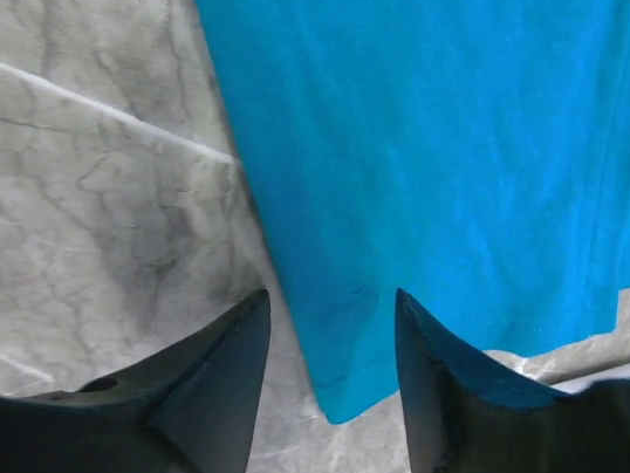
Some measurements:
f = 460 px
Operator: How far away from the viewer does the point at (24, 223) sit? In centimeters, please.
Robot: about 11.2 centimetres
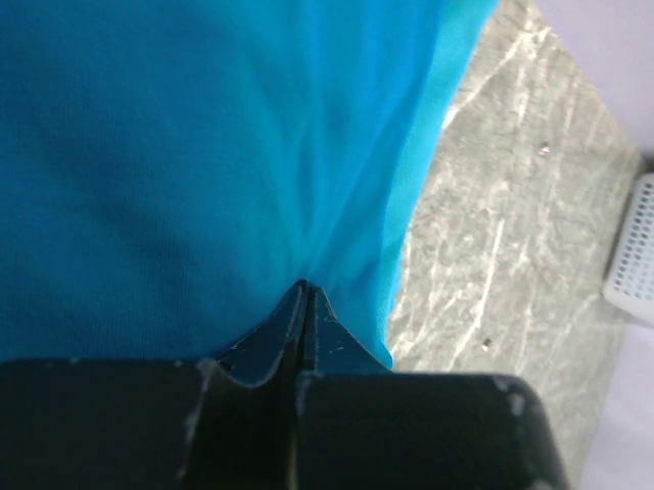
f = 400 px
Operator: How far away from the viewer does the point at (180, 342) sit? In centimeters, please.
Robot: about 15.8 centimetres
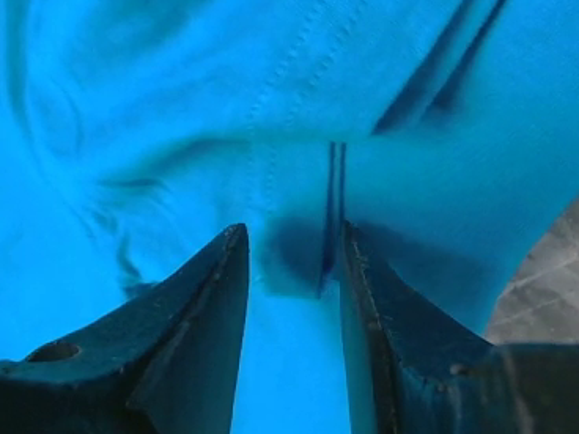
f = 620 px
Operator: How far away from the viewer does the point at (107, 181) sit? In centimeters, please.
Robot: about 17.2 centimetres
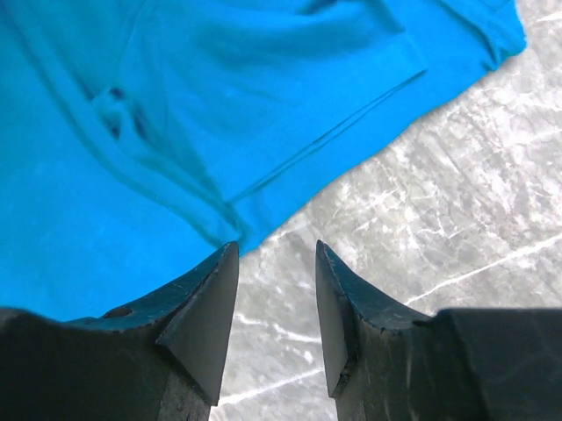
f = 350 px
Operator: How far away from the viewer does the point at (406, 288) sit? In centimeters, please.
Robot: about 23.5 centimetres
